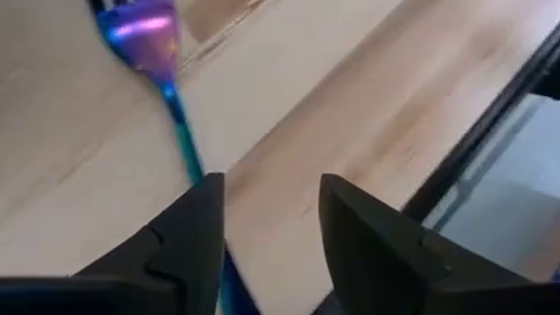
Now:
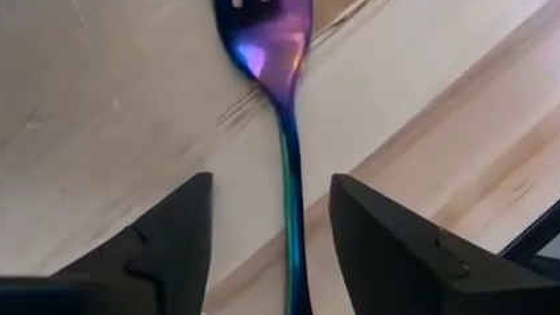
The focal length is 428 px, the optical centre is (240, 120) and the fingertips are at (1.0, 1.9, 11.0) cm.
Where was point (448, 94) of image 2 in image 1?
[339, 69]
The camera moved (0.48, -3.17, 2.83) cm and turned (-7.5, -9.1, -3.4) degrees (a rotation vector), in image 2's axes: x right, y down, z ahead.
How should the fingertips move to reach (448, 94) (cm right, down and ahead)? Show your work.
Same point in image 1: (339, 69)
Lens distortion: small
Without the rotation = (339, 69) rotated by (7.5, 9.1, 3.4) degrees = (422, 15)
Parallax in y = 15 - 94 = -79 px
Pixels from centre = 15 - 120 = -105 px
Depth = (focal length * move down - pixels from centre * move ahead) / parallax = (428 * (-3.17) - (-105) * 2.83) / (-79) = (-1356.76 - (-297.15)) / (-79) = -1059.61 / (-79) = 13.4 cm
Right of the camera = (x - centre x) * depth / focal length = (448 - 240) * 13.4 / 428 = 6.5 cm
Down from the camera = (y - centre y) * depth / focal length = (94 - 120) * 13.4 / 428 = -0.8 cm
From the fingertips = (right, down, depth) - fingertips = (6.5, -0.8, 13.4) - (1.0, 1.9, 11.0) = (5.5, -2.7, 2.4) cm
Would the fingertips close on that exact spot? no
